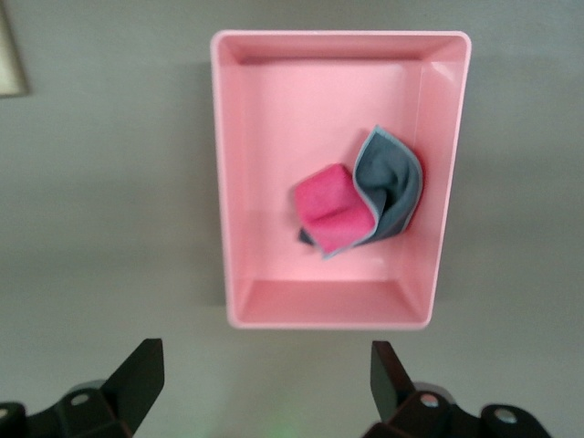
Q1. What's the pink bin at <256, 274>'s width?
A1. 246mm

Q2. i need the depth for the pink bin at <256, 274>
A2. 511mm

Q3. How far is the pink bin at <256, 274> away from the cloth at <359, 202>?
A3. 181mm

